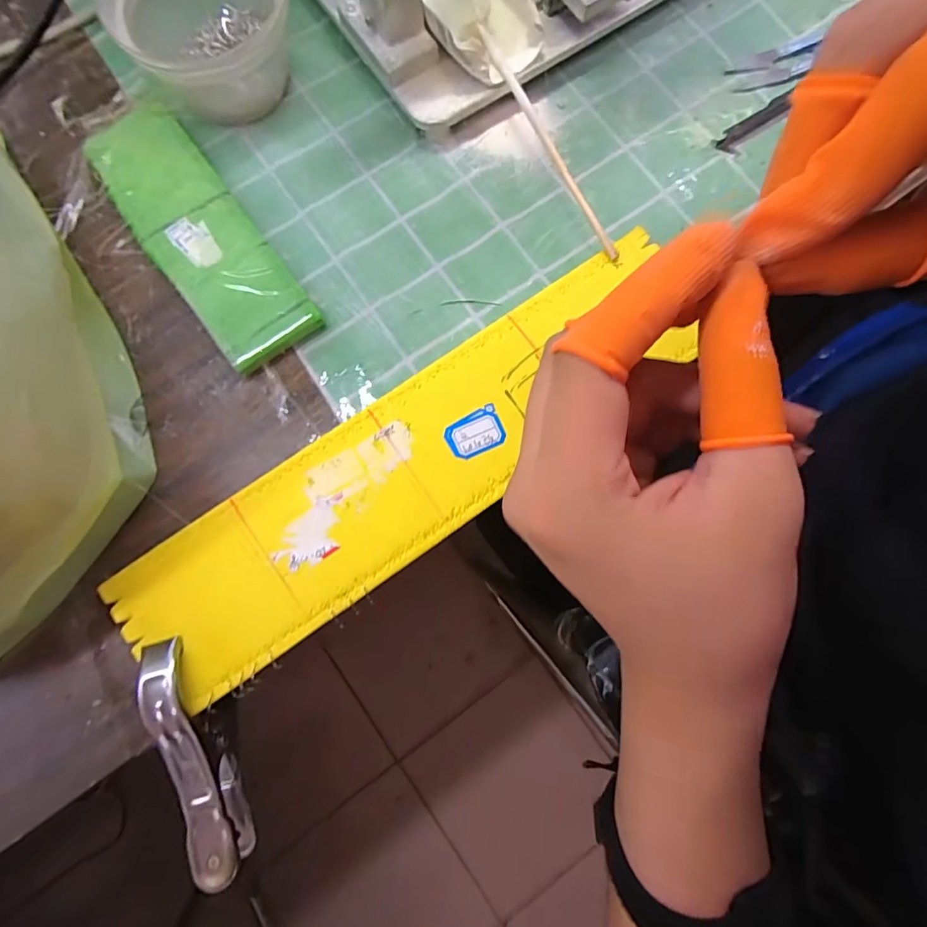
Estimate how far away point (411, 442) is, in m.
0.257
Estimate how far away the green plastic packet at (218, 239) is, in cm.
28.6
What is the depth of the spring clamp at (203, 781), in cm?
24.4
